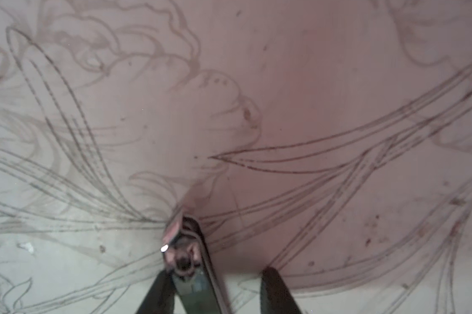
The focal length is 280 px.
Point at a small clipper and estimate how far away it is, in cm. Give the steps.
Position in the image: (187, 263)
Opposite edges: (176, 291), (216, 277)
Size in pixels = √((216 − 176)² + (291 − 277)²) = 42 px
Physical size ≈ 1.3 cm
Distance = focal length × physical size ÷ size in pixels = 280 × 1.3 ÷ 42 = 8.7 cm
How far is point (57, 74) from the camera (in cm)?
8.0
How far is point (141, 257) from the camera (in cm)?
9.6
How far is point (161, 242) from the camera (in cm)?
9.4
